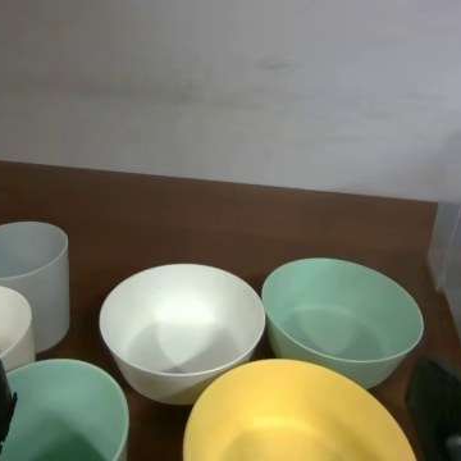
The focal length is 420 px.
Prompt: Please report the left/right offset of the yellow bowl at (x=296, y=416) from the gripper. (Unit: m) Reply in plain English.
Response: The lateral move that lines the hand up with the yellow bowl at (x=296, y=416) is 0.053 m right.

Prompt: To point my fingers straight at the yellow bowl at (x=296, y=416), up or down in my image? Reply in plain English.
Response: Judging by the wrist camera, the tool tip reaches alignment with the yellow bowl at (x=296, y=416) by moving down.

